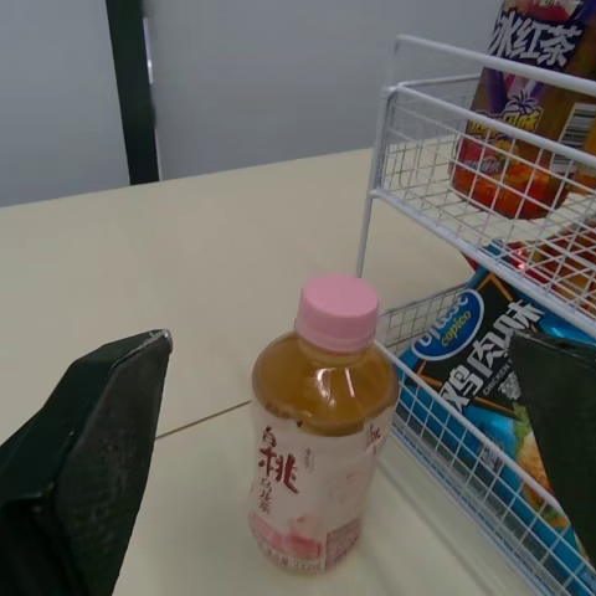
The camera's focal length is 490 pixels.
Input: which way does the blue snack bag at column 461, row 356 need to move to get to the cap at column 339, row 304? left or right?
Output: left
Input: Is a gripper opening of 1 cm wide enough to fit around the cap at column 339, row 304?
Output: No.
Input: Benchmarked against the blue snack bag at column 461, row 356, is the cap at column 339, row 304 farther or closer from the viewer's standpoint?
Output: closer
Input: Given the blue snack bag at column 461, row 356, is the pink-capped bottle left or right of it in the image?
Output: left
